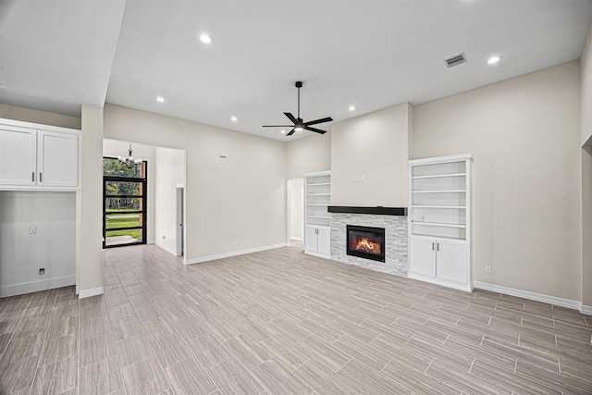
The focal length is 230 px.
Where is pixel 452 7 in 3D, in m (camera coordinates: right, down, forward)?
(1.59, -1.93, 2.38)

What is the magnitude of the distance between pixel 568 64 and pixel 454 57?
1.77 metres

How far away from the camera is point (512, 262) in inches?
151

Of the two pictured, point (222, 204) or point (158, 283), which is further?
point (222, 204)

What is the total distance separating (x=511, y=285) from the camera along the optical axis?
151 inches

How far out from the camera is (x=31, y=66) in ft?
8.53

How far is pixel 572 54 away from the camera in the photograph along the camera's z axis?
319cm

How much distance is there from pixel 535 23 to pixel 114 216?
34.8 ft

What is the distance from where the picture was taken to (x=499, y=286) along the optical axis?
394 centimetres

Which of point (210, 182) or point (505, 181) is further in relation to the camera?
point (210, 182)

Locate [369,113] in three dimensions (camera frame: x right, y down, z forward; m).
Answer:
(1.67, -1.91, 5.30)

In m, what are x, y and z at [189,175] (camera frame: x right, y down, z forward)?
(-2.62, -0.55, 5.74)

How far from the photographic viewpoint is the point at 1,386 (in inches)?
78.0

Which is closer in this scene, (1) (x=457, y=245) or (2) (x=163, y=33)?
(2) (x=163, y=33)

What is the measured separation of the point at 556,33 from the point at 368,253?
4342mm

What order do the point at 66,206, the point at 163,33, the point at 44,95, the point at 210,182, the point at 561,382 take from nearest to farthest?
the point at 561,382 → the point at 163,33 → the point at 44,95 → the point at 66,206 → the point at 210,182

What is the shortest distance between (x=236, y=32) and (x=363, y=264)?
4.89m

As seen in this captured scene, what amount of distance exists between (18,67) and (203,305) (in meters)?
3.63

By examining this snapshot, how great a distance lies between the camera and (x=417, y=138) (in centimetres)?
491

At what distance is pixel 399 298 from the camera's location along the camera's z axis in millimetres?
3717

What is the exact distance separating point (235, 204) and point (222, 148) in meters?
1.59

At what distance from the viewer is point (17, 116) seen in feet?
12.3

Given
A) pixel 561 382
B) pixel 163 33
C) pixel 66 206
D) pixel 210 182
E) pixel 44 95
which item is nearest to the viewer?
pixel 561 382
